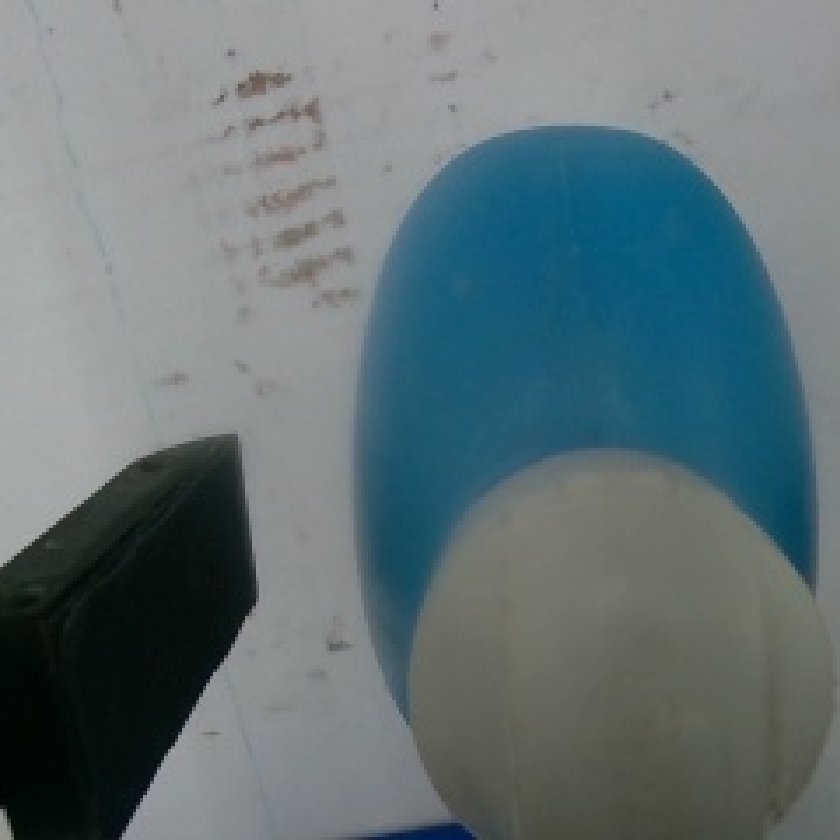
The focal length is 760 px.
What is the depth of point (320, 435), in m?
0.241
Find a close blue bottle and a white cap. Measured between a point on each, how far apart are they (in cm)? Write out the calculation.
Close blue bottle: pixel (586, 470), depth ≈ 6.0 cm
White cap: pixel (621, 673), depth ≈ 4.9 cm
Offset in the image plane ≈ 1.2 cm
Depth offset = 6.0 - 4.9 = 1.1 cm
Straight-line distance = √(offset in the image plane² + depth offset²) = √(1.2² + 1.1²) = 1.6 cm
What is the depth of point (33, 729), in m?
0.060
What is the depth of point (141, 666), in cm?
7.1
